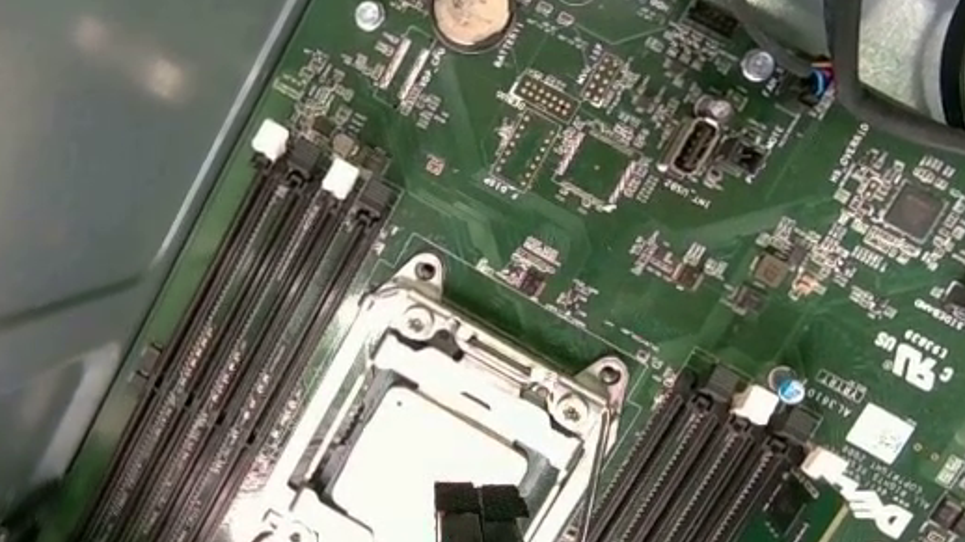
What sign is the chip at (x=913, y=213)'s horizontal offset from centre if leftward counts as positive, positive or negative?
Answer: negative
If something struck the chip at (x=913, y=213) on its left as seen in the photo, would the chip at (x=913, y=213) move toward the middle or the edge of the frame?
Answer: the edge
